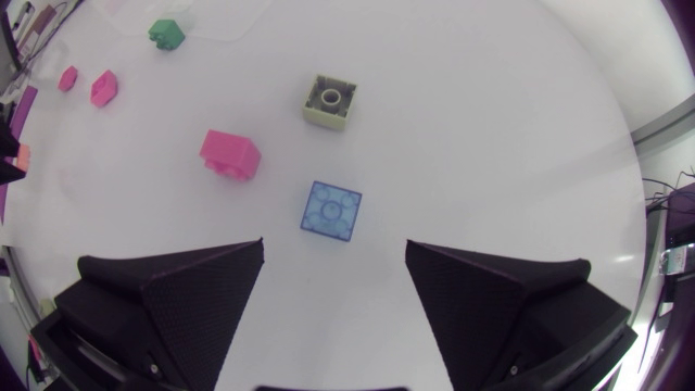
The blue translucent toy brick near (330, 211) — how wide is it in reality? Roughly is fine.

About 31 millimetres across.

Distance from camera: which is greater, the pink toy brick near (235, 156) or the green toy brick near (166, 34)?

That would be the green toy brick.

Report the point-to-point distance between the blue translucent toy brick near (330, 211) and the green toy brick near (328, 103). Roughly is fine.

roughly 72 millimetres

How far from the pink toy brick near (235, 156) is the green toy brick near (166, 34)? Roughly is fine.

I'd say 177 millimetres.

